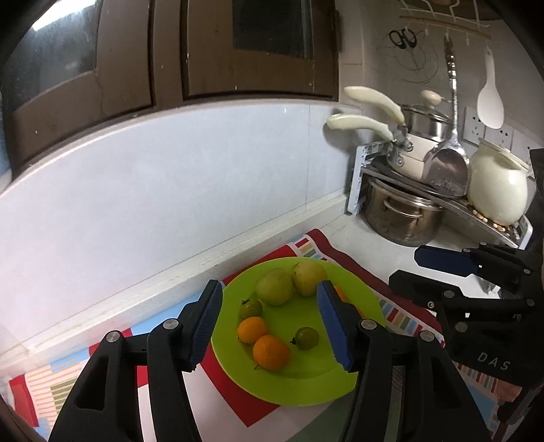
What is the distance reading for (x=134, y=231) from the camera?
8.03 inches

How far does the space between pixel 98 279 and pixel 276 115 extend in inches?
12.60

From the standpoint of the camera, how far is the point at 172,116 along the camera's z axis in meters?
0.177

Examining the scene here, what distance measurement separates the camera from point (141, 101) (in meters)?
0.191

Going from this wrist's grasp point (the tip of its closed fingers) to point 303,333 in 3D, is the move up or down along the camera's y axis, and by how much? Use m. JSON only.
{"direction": "down", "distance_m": 0.079}

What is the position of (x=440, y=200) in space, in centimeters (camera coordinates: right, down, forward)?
(30.3, -5.4, 27.5)

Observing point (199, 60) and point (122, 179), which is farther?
point (199, 60)

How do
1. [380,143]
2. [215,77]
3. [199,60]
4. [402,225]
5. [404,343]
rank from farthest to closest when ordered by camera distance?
[380,143] → [402,225] → [215,77] → [199,60] → [404,343]

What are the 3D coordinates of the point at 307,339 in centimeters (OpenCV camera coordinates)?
(4.2, 12.1, 20.7)

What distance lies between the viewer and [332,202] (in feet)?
1.409

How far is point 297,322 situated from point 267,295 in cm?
5.4

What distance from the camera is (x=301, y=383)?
177 mm

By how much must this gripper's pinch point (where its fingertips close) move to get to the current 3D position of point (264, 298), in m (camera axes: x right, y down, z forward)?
(-0.006, 0.052, 0.127)

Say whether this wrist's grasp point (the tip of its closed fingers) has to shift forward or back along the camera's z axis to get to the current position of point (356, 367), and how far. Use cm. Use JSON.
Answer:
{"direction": "back", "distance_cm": 7.0}

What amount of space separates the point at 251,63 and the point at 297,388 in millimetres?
440

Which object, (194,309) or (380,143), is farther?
(380,143)

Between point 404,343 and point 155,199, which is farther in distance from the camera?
point 155,199

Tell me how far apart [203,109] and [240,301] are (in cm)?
24.3

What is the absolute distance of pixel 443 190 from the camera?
0.902 feet

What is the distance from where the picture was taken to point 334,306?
0.091 meters

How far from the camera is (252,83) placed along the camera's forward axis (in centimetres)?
27.2

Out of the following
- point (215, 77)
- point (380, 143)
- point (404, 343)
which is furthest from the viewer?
point (380, 143)

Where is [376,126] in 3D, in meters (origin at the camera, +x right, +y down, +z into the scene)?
(0.187, -0.180, 0.296)

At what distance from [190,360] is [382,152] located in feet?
1.707

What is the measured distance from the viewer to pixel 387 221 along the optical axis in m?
0.370

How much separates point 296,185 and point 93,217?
304 mm

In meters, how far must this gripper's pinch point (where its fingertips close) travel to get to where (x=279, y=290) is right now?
0.130
